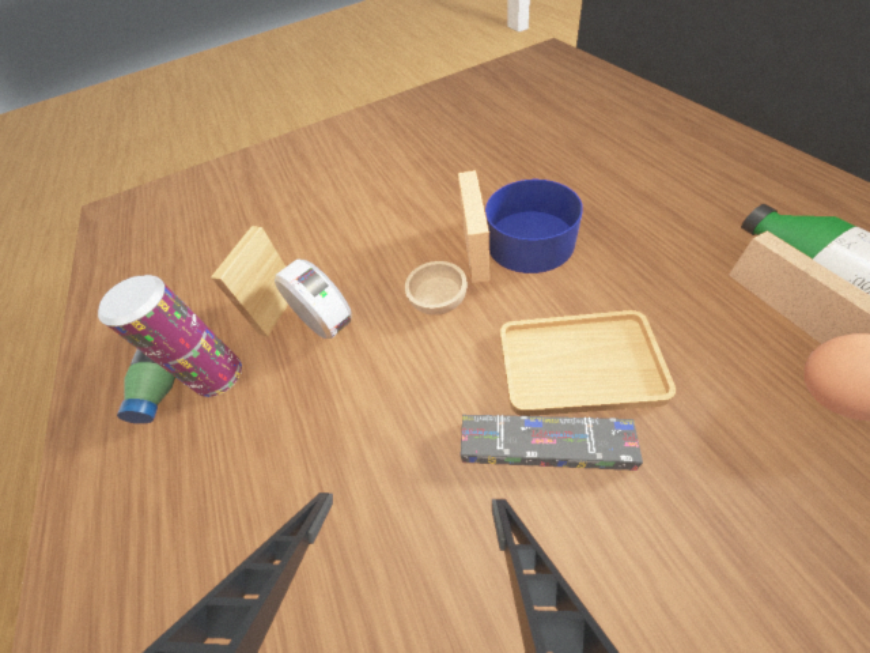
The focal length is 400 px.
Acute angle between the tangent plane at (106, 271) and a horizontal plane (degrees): 0 deg
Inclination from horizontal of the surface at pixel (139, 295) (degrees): 0 deg
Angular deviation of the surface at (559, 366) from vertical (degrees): 90 deg
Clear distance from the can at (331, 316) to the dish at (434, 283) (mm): 62 mm
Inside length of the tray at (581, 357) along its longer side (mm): 132 mm
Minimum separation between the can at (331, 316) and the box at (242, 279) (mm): 18 mm
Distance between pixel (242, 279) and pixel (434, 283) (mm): 203 mm
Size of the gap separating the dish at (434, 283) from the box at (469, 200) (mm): 9 mm
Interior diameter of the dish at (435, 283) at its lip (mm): 59 mm
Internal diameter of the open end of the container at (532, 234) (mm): 103 mm
